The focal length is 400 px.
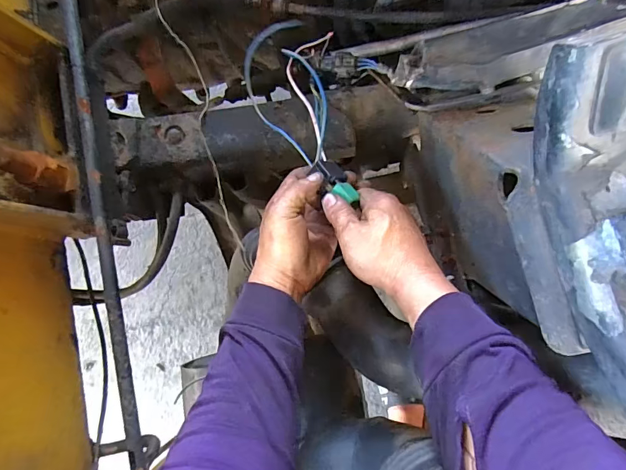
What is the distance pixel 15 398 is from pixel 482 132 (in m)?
0.463

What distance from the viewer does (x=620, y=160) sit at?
0.228 metres

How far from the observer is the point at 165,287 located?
3.790 ft

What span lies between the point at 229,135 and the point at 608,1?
1.326 feet

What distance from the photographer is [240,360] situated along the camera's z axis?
1.136ft

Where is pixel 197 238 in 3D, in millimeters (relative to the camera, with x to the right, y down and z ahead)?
(-330, 10, 1147)

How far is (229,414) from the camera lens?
0.321m

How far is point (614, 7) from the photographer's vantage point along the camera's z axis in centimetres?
35.4

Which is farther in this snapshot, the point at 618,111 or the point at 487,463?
the point at 487,463

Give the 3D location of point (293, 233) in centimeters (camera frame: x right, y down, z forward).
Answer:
(-1.9, -0.1, 39.2)

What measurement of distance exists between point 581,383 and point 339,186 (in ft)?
0.837

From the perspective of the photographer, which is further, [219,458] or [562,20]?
[562,20]

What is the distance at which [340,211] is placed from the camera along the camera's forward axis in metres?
0.383

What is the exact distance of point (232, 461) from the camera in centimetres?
30.0

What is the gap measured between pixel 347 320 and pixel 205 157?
10.63 inches

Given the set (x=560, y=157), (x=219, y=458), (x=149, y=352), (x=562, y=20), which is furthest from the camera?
(x=149, y=352)

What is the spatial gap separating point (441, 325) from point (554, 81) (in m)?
0.177

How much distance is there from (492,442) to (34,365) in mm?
384

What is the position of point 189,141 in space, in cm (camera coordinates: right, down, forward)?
(-15.7, -12.0, 51.1)

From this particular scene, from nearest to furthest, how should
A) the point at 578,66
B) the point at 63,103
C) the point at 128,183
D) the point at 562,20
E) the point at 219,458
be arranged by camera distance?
the point at 578,66 → the point at 219,458 → the point at 562,20 → the point at 63,103 → the point at 128,183

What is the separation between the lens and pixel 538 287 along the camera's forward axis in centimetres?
26.3

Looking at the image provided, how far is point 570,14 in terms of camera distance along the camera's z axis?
36.9cm

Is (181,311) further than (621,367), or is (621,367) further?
(181,311)
